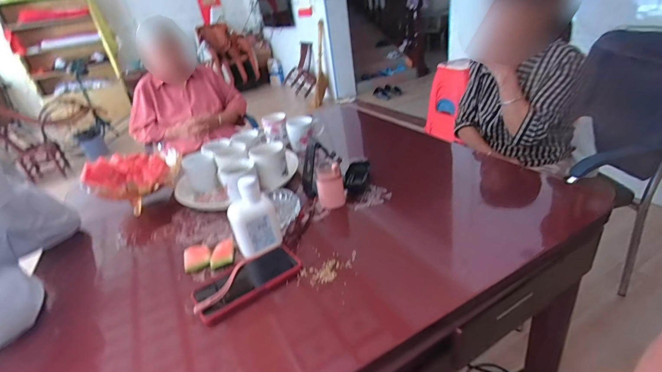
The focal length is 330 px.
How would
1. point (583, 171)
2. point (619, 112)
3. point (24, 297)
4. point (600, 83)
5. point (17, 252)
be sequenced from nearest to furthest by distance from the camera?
point (24, 297)
point (17, 252)
point (583, 171)
point (600, 83)
point (619, 112)

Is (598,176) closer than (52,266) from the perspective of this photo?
No

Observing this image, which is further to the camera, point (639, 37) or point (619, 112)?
point (619, 112)

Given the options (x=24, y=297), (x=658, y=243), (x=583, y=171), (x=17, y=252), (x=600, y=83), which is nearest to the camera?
(x=24, y=297)

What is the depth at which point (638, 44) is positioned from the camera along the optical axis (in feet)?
3.253

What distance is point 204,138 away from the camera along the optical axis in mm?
1534

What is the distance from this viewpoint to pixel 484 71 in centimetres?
105.9

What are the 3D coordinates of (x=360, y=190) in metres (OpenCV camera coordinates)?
(0.062, 0.010, 0.709)

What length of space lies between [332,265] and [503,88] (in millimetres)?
806

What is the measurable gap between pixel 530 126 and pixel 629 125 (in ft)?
2.003

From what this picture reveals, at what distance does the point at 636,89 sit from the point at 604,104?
9.7cm

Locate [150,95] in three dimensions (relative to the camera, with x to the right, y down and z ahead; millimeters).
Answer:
(-842, -421, 1555)

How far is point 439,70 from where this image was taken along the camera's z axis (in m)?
2.167

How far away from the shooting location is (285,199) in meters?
0.712

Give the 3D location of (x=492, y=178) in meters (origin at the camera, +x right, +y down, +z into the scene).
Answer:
(0.556, -0.026, 1.148)

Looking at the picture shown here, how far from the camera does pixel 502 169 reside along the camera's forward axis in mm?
1092

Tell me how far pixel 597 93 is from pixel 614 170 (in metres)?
0.260

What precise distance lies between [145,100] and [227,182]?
3.619 feet

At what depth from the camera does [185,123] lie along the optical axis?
4.948 feet

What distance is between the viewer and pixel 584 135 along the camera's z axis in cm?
123.2

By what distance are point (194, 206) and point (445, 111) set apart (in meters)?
1.864

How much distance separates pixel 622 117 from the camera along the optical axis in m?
1.203
